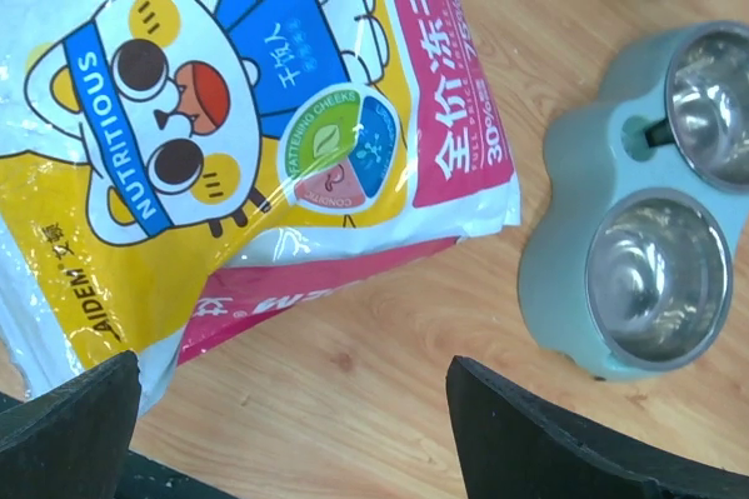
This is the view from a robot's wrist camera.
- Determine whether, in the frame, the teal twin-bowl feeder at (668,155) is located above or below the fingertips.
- The teal twin-bowl feeder at (668,155) appears above the fingertips in the frame.
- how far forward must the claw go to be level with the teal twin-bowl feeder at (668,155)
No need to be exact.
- About 26 cm along the axis.
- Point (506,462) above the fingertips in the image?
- No.
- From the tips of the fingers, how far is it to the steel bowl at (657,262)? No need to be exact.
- It's 41 cm.
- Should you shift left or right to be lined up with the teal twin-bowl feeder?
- Right, that's it.
